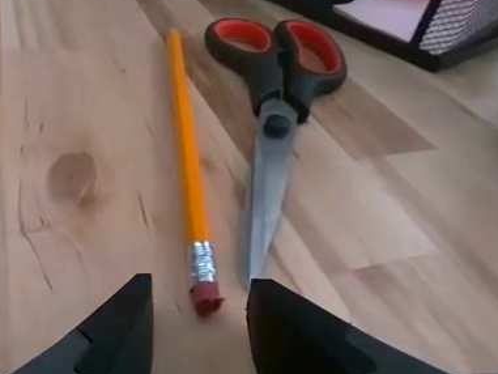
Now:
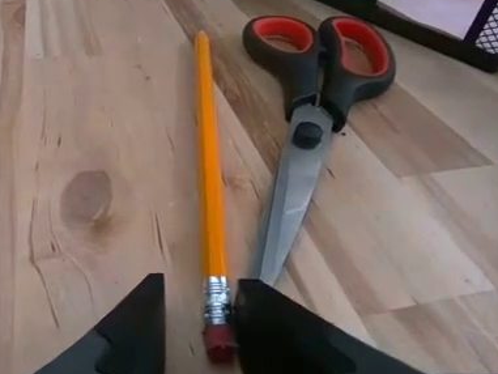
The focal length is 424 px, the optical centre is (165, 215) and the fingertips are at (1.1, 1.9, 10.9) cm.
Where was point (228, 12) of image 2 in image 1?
[196, 12]
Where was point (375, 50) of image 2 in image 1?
[327, 51]
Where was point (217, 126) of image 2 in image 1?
[191, 115]
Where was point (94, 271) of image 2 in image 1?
[83, 241]
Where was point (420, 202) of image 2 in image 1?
[375, 180]
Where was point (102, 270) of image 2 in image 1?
[91, 240]
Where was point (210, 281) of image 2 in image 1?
[194, 246]
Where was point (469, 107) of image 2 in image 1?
[416, 101]
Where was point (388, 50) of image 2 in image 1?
[339, 51]
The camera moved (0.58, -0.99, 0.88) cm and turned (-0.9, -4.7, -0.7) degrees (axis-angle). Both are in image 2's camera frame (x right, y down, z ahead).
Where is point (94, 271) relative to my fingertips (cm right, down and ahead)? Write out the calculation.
Same point in image 1: (83, 241)
Lens distortion: small
Corrected for the turn = (83, 241) rotated by (0.9, 4.7, 0.7) degrees = (118, 233)
Parallax in y = 233 - 271 = -38 px
Pixels from centre = 233 - 215 = 18 px
Depth = (focal length * move down - pixels from centre * move ahead) / parallax = (424 * (-0.99) - 18 * 0.88) / (-38) = (-419.76 - 15.84) / (-38) = -435.6 / (-38) = 11.5 cm
Right of the camera = (x - centre x) * depth / focal length = (94 - 165) * 11.5 / 424 = -1.9 cm
Down from the camera = (y - centre y) * depth / focal length = (271 - 215) * 11.5 / 424 = 1.5 cm
Offset = (right, down, depth) - fingertips = (-1.9, 1.5, 11.5) - (1.1, 1.9, 10.9) = (-3.0, -0.4, 0.6) cm
Between the fingers? maybe
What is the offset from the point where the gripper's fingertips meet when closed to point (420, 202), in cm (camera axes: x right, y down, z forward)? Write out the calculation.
Same point in image 1: (375, 180)
Lens distortion: small
Corrected for the turn = (375, 180) rotated by (0.9, 4.7, 0.7) degrees = (421, 174)
Parallax in y = 174 - 202 = -28 px
Pixels from centre = 174 - 215 = -41 px
Depth = (focal length * move down - pixels from centre * move ahead) / parallax = (424 * (-0.99) - (-41) * 0.88) / (-28) = (-419.76 - (-36.08)) / (-28) = -383.68 / (-28) = 13.7 cm
Right of the camera = (x - centre x) * depth / focal length = (420 - 165) * 13.7 / 424 = 8.2 cm
Down from the camera = (y - centre y) * depth / focal length = (202 - 215) * 13.7 / 424 = -0.4 cm
Offset = (right, down, depth) - fingertips = (8.2, -0.4, 13.7) - (1.1, 1.9, 10.9) = (7.1, -2.3, 2.8) cm
Between the fingers? no
